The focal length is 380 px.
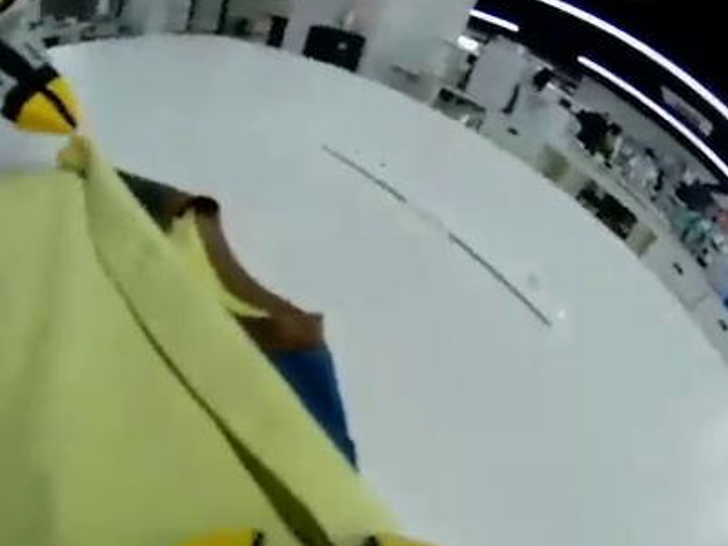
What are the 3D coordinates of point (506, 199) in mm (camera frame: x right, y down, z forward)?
(202, -111, 515)

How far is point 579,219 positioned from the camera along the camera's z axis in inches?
25.55

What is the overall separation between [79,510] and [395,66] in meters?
2.85

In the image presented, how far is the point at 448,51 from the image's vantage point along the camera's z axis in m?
2.15

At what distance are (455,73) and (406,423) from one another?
2602 mm

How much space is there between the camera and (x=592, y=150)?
4.21 m

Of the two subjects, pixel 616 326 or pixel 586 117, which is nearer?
pixel 616 326

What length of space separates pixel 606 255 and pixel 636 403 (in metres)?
0.36

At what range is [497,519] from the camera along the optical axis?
0.14 m

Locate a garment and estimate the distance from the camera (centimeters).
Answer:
[19,379], 10.3 centimeters

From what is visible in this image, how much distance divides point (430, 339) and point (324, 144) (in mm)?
294

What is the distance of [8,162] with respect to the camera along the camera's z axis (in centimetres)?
23.6

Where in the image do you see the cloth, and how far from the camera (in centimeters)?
(295,343), 17.0 centimeters

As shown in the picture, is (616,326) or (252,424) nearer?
(252,424)

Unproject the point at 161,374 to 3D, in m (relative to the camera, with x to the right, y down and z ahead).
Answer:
(-0.080, 0.038, 0.132)

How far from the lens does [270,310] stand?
183mm

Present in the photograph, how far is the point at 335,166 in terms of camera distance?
1.253 feet

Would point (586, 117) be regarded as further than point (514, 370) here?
Yes

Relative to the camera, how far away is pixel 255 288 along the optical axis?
7.58 inches
